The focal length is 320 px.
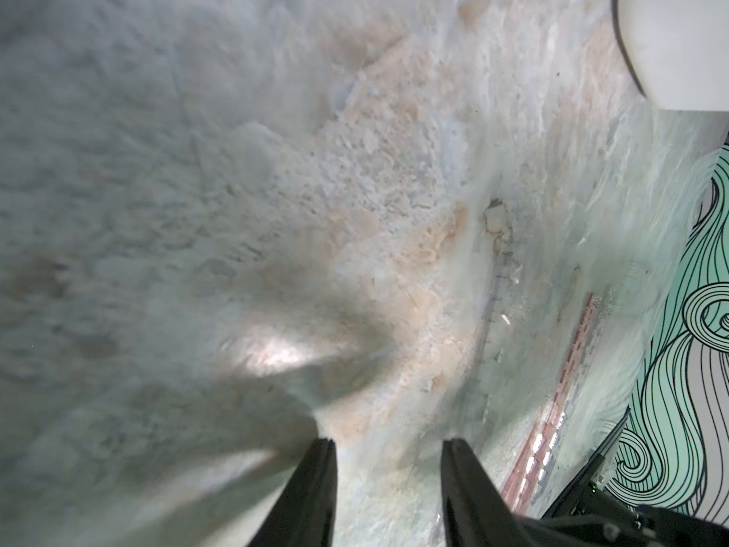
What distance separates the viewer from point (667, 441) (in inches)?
23.13

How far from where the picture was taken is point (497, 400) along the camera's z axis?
0.583ft

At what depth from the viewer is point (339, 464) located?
109 mm

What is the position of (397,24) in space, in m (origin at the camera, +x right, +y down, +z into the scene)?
(0.009, -0.058, 0.079)

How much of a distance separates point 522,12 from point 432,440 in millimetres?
162

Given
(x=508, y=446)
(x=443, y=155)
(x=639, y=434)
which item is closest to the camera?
(x=443, y=155)

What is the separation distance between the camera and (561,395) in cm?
26.0

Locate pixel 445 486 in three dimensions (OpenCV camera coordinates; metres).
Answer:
(0.024, 0.060, 0.092)

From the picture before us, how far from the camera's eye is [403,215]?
9.7 cm

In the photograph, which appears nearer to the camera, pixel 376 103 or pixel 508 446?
pixel 376 103

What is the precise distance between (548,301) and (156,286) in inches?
7.77

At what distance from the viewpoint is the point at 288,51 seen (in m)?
0.066

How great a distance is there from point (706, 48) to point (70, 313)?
9.15 inches

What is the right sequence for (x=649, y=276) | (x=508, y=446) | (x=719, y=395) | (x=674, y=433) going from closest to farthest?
1. (x=508, y=446)
2. (x=649, y=276)
3. (x=719, y=395)
4. (x=674, y=433)

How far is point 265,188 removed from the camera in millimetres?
71

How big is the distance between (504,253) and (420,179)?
6.6 centimetres

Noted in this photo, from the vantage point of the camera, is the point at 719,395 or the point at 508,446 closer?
the point at 508,446

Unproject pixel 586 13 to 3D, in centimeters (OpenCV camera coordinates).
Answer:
(9.6, -10.4, 12.9)

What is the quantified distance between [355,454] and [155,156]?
101mm

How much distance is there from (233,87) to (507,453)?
0.808 ft

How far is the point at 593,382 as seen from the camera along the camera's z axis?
1.098 ft

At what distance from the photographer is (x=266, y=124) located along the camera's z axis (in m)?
0.068

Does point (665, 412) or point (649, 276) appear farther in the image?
point (665, 412)
